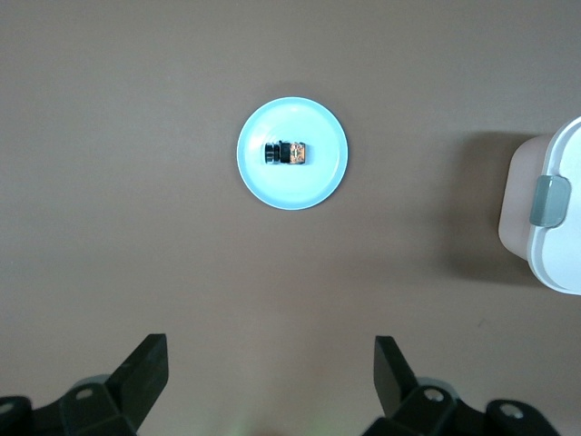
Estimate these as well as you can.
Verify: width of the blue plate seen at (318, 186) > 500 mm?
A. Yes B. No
B
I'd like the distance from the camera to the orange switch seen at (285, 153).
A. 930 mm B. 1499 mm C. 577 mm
C
